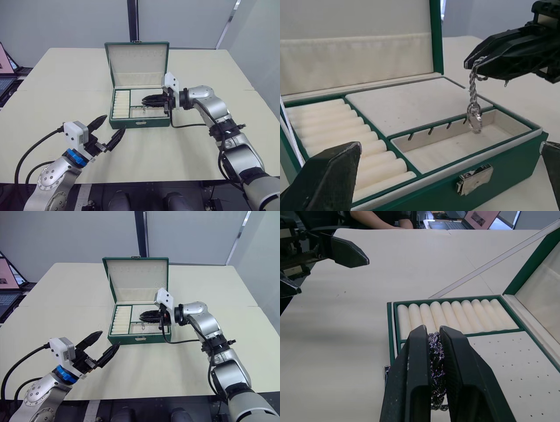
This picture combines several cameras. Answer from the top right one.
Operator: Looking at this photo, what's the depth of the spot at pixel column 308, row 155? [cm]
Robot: 19.8 centimetres or so.
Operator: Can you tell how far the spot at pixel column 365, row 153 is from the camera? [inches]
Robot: Looks like 8.1 inches.
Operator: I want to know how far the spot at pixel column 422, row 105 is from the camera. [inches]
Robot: Approximately 11.2 inches.
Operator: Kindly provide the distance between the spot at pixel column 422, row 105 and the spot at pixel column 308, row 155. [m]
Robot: Just about 0.129 metres.
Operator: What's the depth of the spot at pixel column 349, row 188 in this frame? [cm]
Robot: Roughly 8.8 centimetres from the viewpoint.
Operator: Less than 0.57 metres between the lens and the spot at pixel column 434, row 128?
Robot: yes
